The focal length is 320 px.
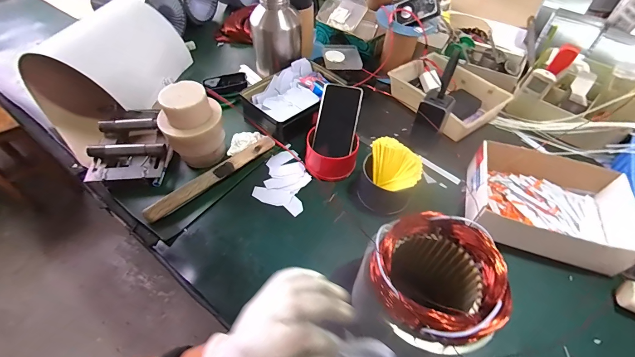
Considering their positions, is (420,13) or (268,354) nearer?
(268,354)

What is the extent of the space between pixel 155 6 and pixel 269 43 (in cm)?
36.6

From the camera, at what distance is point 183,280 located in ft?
1.653

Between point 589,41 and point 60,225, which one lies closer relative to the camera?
point 589,41

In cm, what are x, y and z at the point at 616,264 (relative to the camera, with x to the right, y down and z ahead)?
(47.7, 13.8, 50.3)

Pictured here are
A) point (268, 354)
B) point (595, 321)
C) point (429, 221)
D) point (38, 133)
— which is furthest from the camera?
point (38, 133)

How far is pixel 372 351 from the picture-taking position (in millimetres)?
283

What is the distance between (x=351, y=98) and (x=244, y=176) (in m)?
0.263

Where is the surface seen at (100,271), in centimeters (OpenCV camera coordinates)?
(-91.3, 39.1, 132.3)

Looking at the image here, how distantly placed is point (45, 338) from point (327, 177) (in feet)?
4.458

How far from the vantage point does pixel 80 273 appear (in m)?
1.323

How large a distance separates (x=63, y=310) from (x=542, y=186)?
1671 millimetres

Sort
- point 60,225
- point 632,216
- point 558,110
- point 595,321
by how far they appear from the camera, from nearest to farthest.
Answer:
point 595,321, point 632,216, point 558,110, point 60,225

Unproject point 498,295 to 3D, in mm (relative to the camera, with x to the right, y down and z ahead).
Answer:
(184, 119, 321)

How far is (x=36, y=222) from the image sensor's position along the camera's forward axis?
1.453 metres

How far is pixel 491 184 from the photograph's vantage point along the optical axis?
0.605 meters

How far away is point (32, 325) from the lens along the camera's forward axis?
1227 mm

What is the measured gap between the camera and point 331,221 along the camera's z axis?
1.926 feet

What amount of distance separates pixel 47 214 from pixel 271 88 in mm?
1407

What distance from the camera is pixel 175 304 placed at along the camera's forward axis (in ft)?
3.981

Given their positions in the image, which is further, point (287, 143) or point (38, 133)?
point (38, 133)

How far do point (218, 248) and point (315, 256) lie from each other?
0.168 metres

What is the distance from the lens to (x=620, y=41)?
2.435ft
